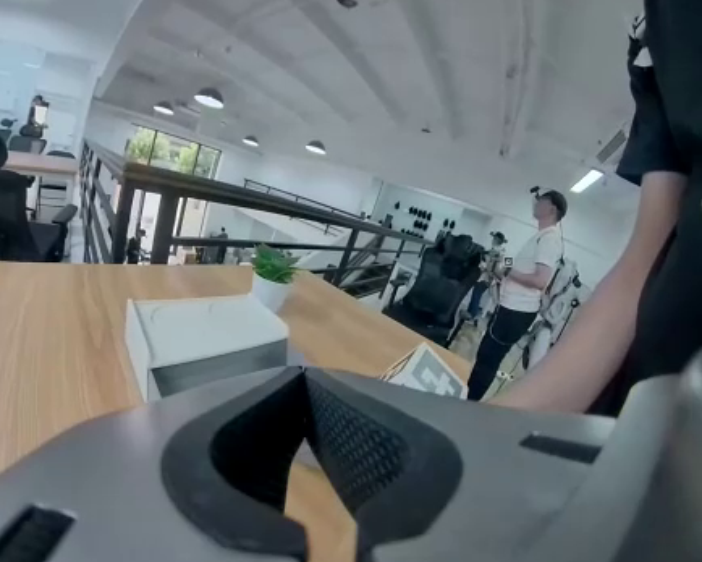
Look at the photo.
From the camera's viewpoint, is the spot at (463,182) closer in than the spot at (481,85)? True or false?
False.
Say the depth of the spot at (280,29). Answer in metres.
Roughly 2.57 meters.
Depth estimate for the spot at (351,44), please. Answer in metres.
Roughly 2.87 meters.
From the camera, how far is the spot at (301,49) (metres)?
Roughly 3.04 meters.
i need the depth for the spot at (473,88)
Answer in metres.
Roughly 3.20 meters.
The spot at (351,44) from the spot at (367,67), distance (metres)?
Roughly 0.58 meters.
For this image, is the spot at (367,67) less than 7 meters away from the camera? True or false?
True.
